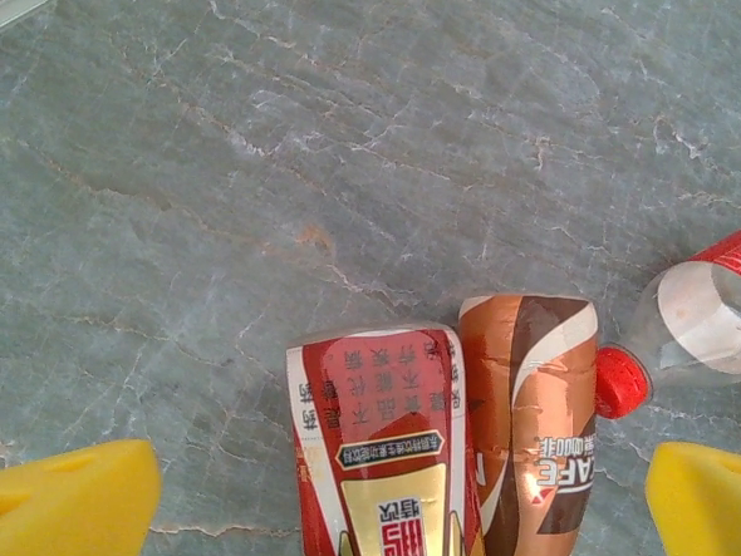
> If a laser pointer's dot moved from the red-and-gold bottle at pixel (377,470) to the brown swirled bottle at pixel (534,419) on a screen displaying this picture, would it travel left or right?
right
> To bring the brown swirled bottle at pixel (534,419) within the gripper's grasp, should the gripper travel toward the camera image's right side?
yes
